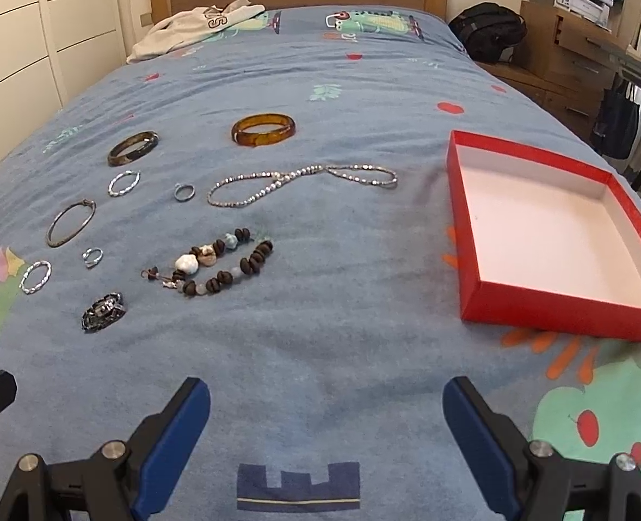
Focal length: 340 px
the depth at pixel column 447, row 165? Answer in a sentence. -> In camera coordinates, pixel column 447, row 165 has a depth of 319mm.
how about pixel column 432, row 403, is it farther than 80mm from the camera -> Yep.
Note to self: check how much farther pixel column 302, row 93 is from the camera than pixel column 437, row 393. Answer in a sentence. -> Pixel column 302, row 93 is farther from the camera than pixel column 437, row 393 by 333mm.
